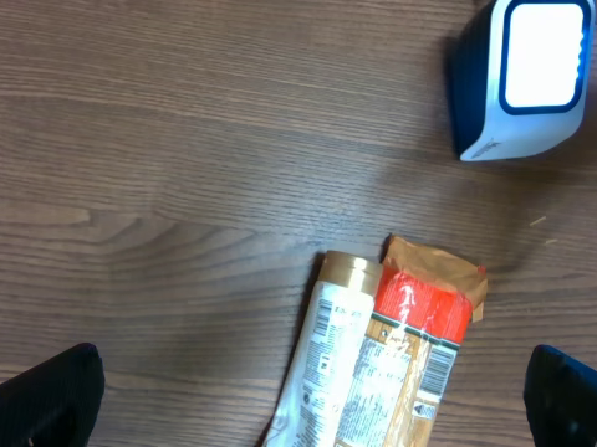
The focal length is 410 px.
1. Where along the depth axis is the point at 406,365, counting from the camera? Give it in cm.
It's about 31.3 cm away.
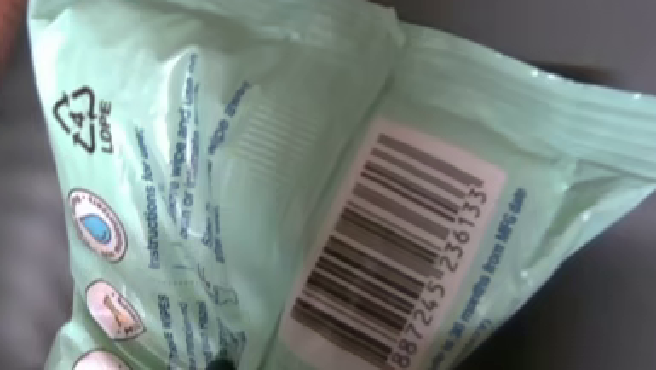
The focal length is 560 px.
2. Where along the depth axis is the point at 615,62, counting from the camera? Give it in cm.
It's about 7.9 cm away.
